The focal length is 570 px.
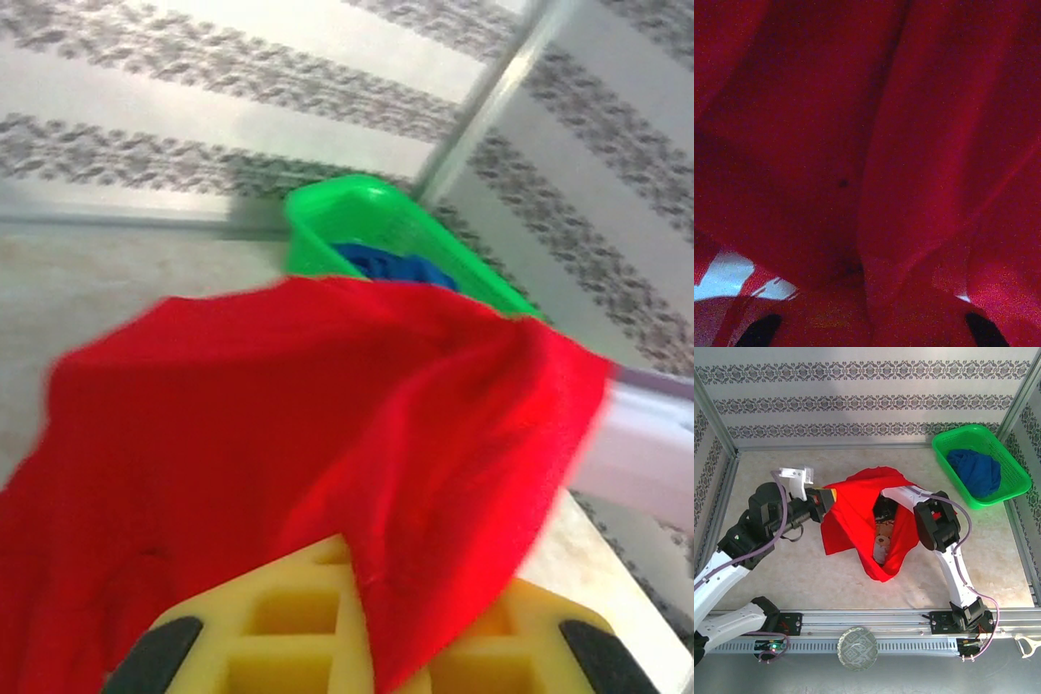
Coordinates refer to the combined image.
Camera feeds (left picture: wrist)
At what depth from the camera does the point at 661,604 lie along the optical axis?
72.3 cm

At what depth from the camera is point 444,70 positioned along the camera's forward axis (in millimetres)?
764

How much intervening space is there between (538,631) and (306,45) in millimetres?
689

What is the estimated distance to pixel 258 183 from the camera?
29.92 inches

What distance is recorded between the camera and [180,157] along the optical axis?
67.0cm

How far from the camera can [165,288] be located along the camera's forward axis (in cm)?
63.5

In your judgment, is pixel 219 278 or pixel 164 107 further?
pixel 219 278

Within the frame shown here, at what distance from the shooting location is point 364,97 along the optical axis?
2.421 feet

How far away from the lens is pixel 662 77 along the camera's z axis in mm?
661

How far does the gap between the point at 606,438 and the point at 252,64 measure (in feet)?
1.846

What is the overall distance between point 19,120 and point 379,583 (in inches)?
24.39

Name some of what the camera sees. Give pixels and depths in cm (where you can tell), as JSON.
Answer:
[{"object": "blue garment", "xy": [387, 270], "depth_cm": 74.7}, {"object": "basket", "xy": [355, 215], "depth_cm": 84.2}, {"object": "t-shirt", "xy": [284, 419]}]

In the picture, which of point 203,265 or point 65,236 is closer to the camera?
point 65,236

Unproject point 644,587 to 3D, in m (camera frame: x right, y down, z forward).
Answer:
(0.400, 0.324, 0.737)

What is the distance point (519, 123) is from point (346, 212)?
0.280 m

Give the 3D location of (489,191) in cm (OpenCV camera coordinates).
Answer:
(21.7, -23.7, 85.8)

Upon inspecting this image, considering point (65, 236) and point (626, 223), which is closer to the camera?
point (65, 236)

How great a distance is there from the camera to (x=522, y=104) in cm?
80.0
